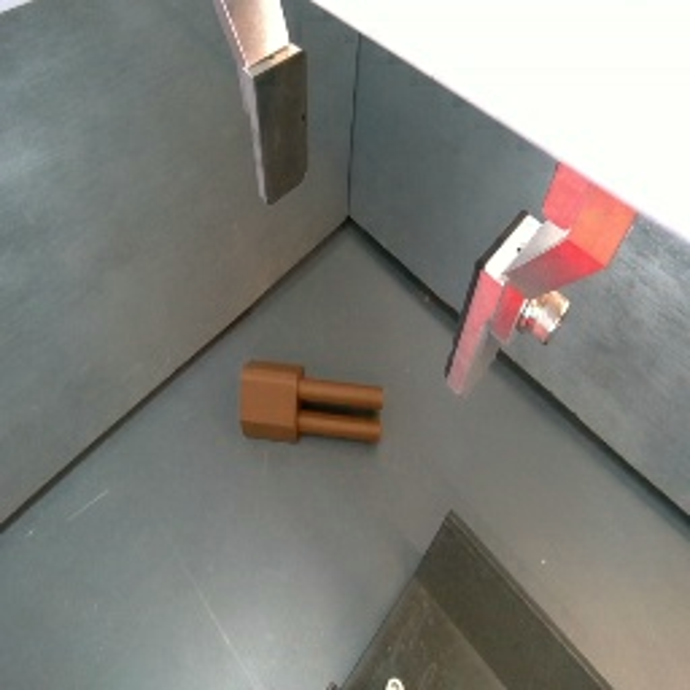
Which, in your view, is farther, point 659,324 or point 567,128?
point 659,324

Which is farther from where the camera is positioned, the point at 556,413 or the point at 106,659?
the point at 556,413

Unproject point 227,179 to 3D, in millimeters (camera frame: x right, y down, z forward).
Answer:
(-89, -103, 343)

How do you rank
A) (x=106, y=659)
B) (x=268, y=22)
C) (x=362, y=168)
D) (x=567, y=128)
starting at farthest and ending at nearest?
(x=362, y=168), (x=106, y=659), (x=268, y=22), (x=567, y=128)

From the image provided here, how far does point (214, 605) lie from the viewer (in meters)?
0.26

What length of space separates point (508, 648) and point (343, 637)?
0.09 metres

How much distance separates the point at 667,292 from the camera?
0.28 metres

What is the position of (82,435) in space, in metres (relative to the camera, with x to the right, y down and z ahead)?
(-0.182, 0.047, 0.299)

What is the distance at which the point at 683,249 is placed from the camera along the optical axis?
27.7cm

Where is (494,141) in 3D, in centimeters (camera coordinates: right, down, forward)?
(12.6, -12.4, 33.6)

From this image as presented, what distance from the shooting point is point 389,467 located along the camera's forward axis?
0.30 metres

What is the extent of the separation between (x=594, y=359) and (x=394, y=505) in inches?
6.46

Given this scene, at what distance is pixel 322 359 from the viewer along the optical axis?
34.4 centimetres

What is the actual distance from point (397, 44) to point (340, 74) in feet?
1.13

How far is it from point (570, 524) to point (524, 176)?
19.4 centimetres

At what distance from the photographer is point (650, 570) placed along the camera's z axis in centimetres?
26.9

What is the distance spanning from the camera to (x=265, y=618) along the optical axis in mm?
258

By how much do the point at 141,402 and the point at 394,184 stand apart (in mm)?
255

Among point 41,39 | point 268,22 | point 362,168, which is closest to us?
point 268,22

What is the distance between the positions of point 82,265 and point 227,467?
5.82 inches

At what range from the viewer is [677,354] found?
278mm

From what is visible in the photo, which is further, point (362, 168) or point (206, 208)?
point (362, 168)

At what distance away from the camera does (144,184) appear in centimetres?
31.2
